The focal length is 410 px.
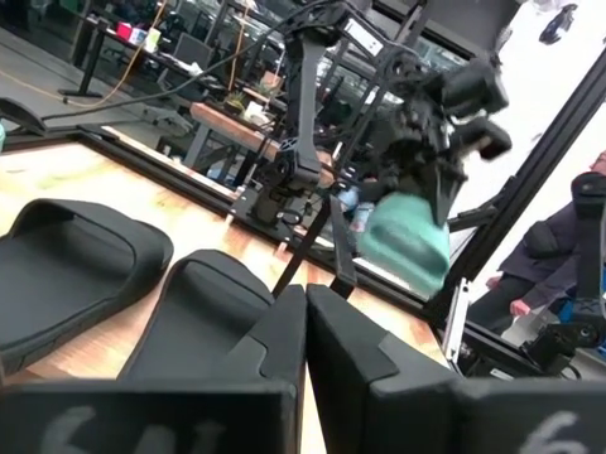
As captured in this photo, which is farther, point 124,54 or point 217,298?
point 124,54

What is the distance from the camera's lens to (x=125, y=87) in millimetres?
4470

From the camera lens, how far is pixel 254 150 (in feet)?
6.83

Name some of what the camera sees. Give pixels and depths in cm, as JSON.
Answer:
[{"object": "black slides", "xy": [53, 273], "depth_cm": 26.0}]

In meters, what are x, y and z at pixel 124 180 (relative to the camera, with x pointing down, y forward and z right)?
(-0.078, 0.668, -0.302)

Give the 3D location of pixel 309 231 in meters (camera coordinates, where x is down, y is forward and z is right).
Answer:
(0.004, 0.412, 0.006)

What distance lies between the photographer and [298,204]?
781 mm

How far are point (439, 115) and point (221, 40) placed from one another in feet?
13.73

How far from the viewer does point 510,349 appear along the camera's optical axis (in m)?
0.82

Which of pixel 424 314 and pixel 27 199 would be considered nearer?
pixel 27 199

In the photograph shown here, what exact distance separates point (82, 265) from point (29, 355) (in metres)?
0.09

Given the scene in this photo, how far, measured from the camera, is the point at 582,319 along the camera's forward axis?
2.499ft

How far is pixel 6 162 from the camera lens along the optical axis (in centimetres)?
52.1

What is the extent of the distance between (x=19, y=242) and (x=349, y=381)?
0.29m

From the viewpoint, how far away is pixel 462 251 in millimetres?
774

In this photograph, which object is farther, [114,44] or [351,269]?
[114,44]

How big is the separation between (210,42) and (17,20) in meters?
2.37

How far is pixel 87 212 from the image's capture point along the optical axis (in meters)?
0.29
